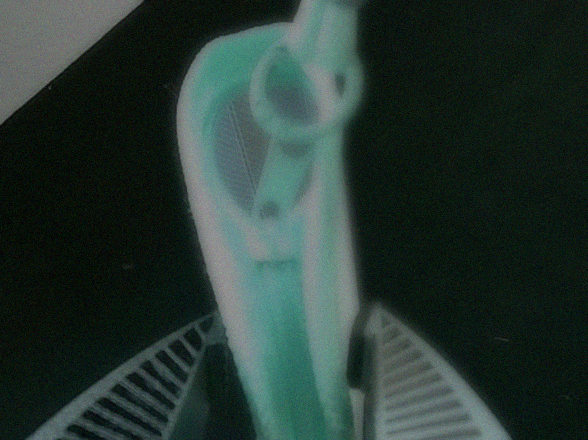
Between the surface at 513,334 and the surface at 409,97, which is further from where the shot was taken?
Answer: surface at 409,97
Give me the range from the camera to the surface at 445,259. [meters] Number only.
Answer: 0.334
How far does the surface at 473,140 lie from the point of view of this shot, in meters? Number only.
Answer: 0.361
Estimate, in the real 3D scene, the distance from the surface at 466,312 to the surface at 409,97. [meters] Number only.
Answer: 0.148
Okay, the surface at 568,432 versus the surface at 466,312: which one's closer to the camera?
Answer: surface at 568,432
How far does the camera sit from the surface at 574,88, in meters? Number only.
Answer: 0.352
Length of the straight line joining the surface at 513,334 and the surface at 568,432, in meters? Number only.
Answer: 0.053
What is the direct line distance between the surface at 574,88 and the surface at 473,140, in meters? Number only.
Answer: 0.064
